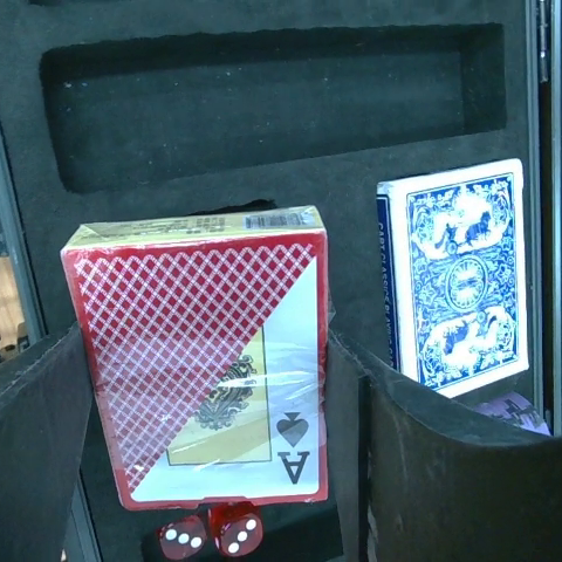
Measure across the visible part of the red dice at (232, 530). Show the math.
Actual span ≈ 2.0 cm
Opposite edges: (212, 533), (262, 527)
Span in the image = sqrt((262 - 212)^2 + (533 - 527)^2) = 50 px
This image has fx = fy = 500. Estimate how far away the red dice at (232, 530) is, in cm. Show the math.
Depth = focal length * actual span / span in the image = 500 * 2.0 / 50 = 20.0 cm
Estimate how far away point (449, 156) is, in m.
0.190
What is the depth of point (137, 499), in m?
0.150
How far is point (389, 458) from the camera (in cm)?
7.9
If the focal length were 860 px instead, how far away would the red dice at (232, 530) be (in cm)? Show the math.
Depth = focal length * actual span / span in the image = 860 * 2.0 / 50 = 34.4 cm
